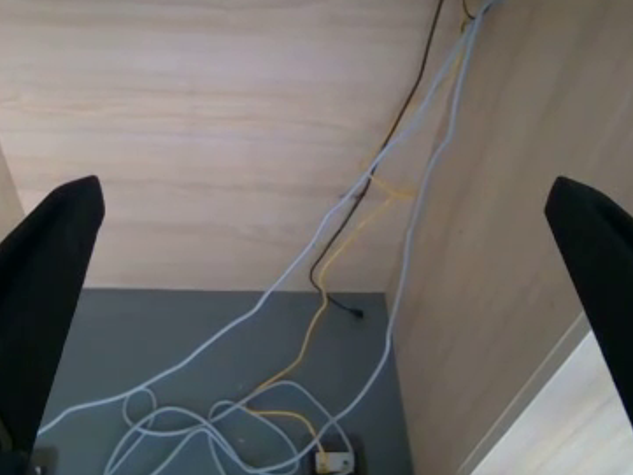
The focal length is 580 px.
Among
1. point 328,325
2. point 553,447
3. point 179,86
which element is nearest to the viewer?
point 553,447

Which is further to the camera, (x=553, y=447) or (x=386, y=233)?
(x=386, y=233)

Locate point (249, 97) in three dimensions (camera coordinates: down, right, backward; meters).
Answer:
(-0.220, -0.105, -0.929)

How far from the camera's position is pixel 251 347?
3.906ft

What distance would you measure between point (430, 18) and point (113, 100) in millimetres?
498

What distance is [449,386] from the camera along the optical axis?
92.4cm

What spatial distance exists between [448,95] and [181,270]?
63.9cm

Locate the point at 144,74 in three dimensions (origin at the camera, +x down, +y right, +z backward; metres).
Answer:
(-0.247, -0.262, -0.885)

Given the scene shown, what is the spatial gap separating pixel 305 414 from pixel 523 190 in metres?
0.631

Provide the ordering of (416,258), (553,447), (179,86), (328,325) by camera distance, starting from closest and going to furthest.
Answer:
(553,447), (179,86), (416,258), (328,325)

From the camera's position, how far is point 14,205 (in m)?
1.013

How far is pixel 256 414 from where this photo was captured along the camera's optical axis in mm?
1114

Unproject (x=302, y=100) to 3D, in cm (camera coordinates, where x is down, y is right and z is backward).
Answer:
(-21.6, -2.2, -94.0)

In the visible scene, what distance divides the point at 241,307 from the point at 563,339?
74.9 cm

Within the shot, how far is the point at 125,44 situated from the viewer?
846mm

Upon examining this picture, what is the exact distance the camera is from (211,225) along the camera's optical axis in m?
1.134

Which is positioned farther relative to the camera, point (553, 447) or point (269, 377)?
point (269, 377)

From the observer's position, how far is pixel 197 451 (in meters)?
1.068

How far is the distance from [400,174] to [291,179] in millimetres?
193

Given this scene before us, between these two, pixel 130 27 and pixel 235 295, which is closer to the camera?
pixel 130 27

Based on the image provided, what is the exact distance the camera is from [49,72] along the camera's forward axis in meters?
0.869

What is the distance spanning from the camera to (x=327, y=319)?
1246 mm

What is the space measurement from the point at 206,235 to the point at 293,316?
0.835 ft
